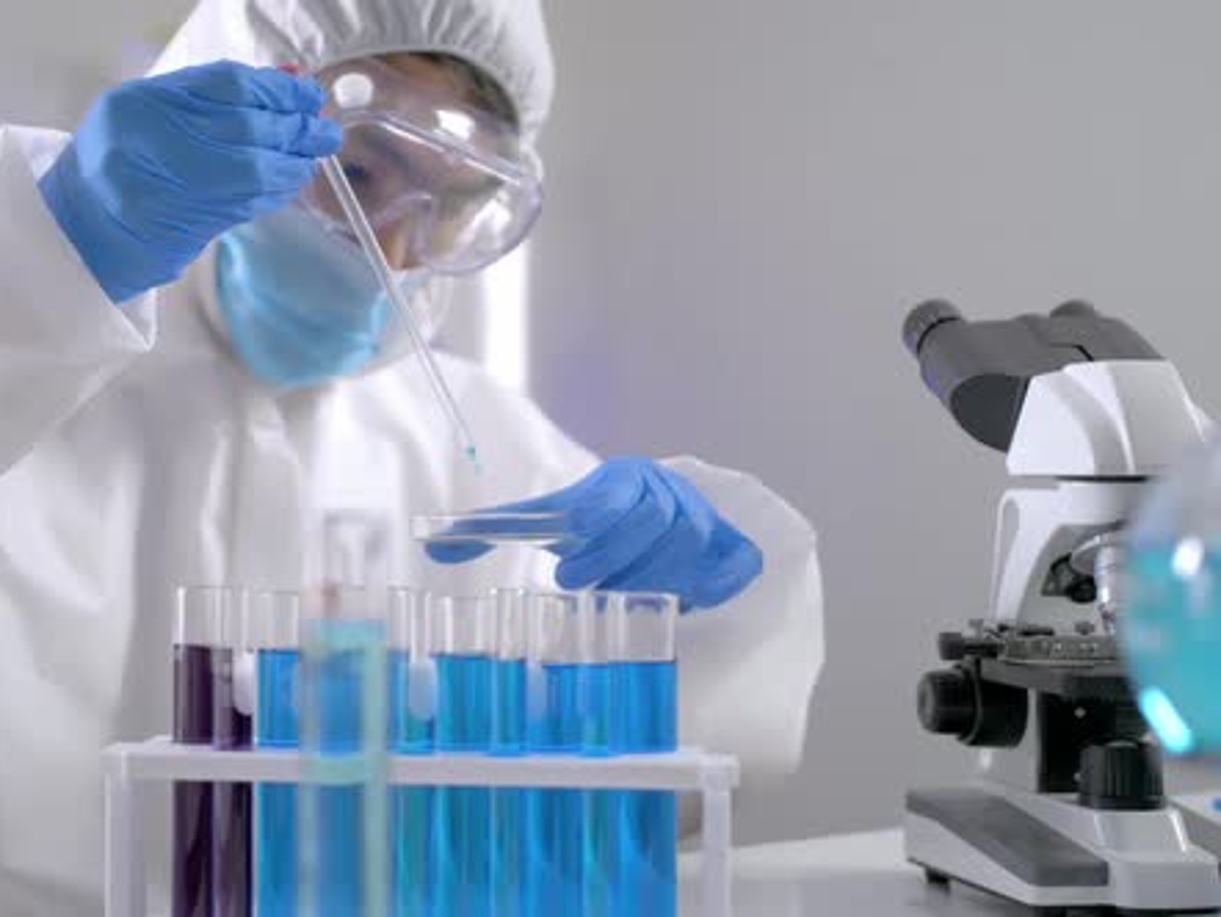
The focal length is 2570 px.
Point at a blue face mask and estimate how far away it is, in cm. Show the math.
Location: (302, 302)
Edge pixels: (219, 238), (377, 357)
Apparent size = √((377 − 219)² + (357 − 238)²) = 198 px
Actual size ≈ 10.6 cm
Depth = focal length × actual size ÷ apparent size = 2570 × 10.6 ÷ 198 = 137.6 cm
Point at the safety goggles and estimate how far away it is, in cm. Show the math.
Location: (426, 169)
Edge pixels: (319, 78), (517, 244)
Apparent size = √((517 − 319)² + (244 − 78)²) = 258 px
Actual size ≈ 13.5 cm
Depth = focal length × actual size ÷ apparent size = 2570 × 13.5 ÷ 258 = 134.5 cm
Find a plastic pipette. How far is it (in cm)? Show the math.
Location: (399, 302)
Edge pixels: (327, 158), (479, 468)
Apparent size = √((479 − 327)² + (468 − 158)²) = 345 px
Actual size ≈ 17.1 cm
Depth = focal length × actual size ÷ apparent size = 2570 × 17.1 ÷ 345 = 127.4 cm
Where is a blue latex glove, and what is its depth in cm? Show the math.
Location: (633, 537)
Edge pixels: (432, 542), (761, 553)
Apparent size = √((761 − 432)² + (553 − 542)²) = 329 px
Actual size ≈ 15.6 cm
Depth = focal length × actual size ÷ apparent size = 2570 × 15.6 ÷ 329 = 121.9 cm
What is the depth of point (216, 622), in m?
1.01
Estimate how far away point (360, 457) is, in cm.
147.0
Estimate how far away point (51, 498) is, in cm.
134.3
